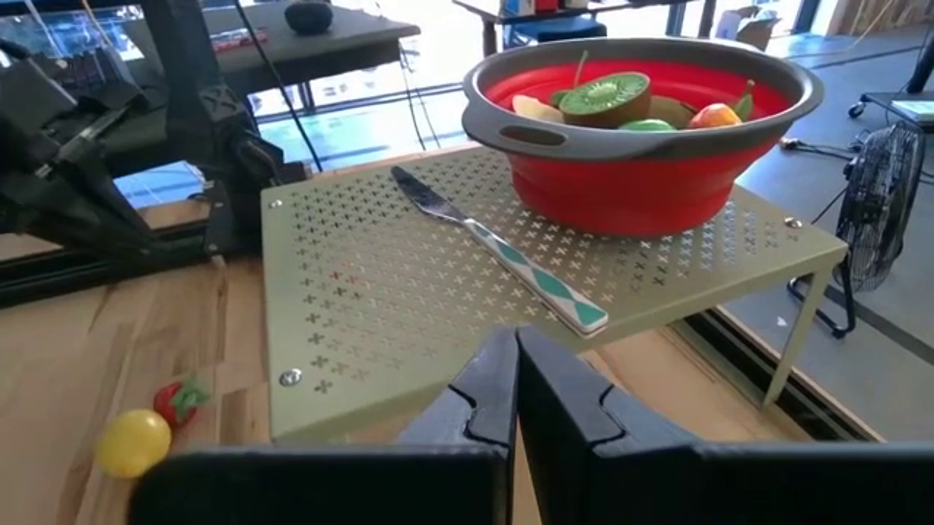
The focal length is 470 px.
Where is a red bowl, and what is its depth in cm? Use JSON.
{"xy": [620, 183], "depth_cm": 23.6}
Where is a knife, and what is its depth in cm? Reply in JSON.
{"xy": [575, 308], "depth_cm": 23.0}
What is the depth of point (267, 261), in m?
0.282
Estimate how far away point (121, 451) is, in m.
0.319
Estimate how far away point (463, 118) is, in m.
0.247
